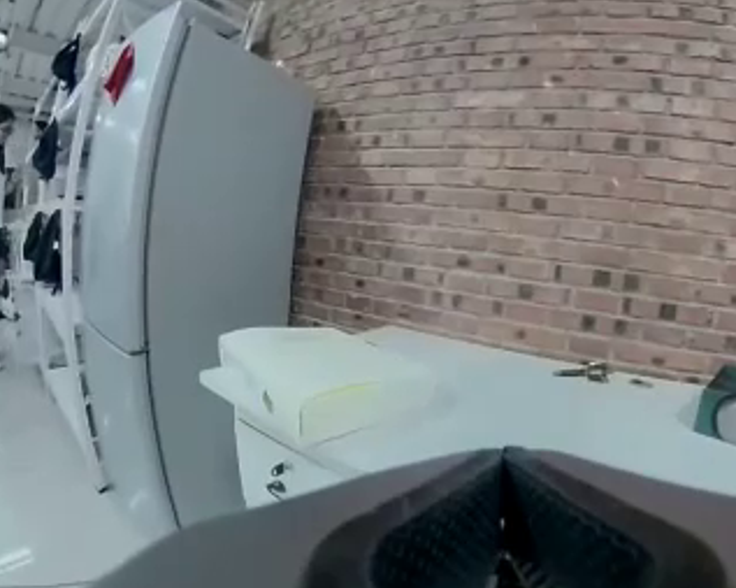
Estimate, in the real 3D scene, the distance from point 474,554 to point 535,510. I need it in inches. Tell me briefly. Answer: Somewhere around 0.9in.
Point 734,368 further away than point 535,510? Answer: yes
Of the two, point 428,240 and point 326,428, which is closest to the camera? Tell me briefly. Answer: point 326,428
